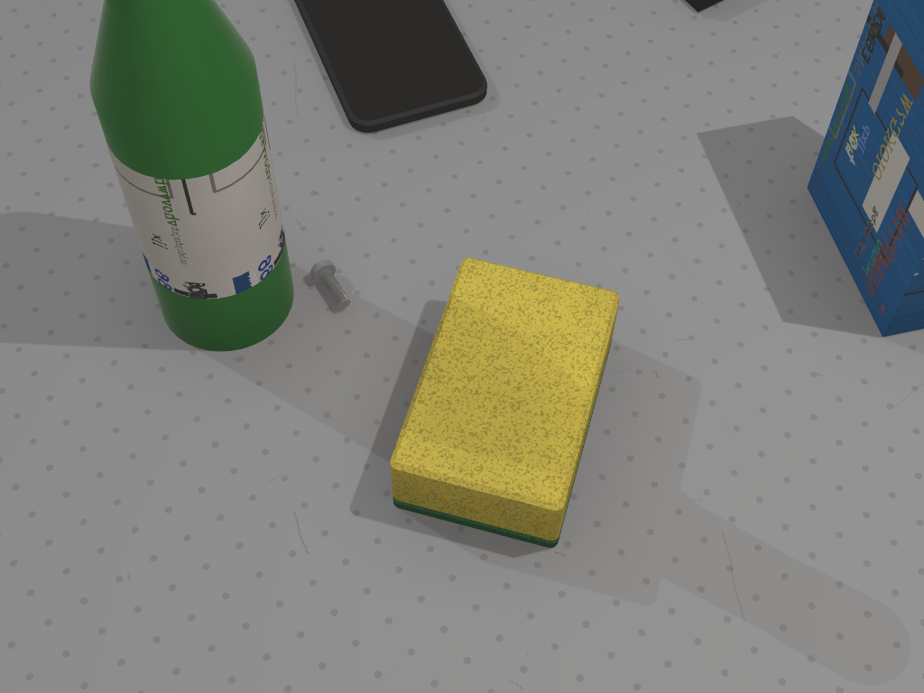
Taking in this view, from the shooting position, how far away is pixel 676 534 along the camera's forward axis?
0.52 m

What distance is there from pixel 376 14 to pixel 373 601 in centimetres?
32.1

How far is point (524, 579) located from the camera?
512mm

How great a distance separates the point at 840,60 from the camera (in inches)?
26.43

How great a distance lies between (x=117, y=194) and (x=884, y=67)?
351mm

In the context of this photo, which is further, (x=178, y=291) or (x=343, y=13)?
(x=343, y=13)

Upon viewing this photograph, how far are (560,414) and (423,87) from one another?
0.21 meters

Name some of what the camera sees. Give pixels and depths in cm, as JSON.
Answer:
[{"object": "sponge", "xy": [504, 402], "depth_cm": 51.4}]

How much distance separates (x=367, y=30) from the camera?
0.67 meters

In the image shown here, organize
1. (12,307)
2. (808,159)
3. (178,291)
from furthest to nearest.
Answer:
(808,159) > (12,307) > (178,291)

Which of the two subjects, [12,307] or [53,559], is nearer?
[53,559]

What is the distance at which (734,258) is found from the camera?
60.0 centimetres

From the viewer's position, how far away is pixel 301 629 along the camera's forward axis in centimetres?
50.0

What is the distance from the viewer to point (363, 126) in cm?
63.6

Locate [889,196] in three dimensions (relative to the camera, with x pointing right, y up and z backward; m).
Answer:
(0.180, 0.063, -0.545)

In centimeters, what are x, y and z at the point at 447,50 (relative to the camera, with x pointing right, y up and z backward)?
(-0.8, 15.1, -66.1)

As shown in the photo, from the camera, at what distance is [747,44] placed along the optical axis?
2.222 ft

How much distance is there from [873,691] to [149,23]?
0.36 metres
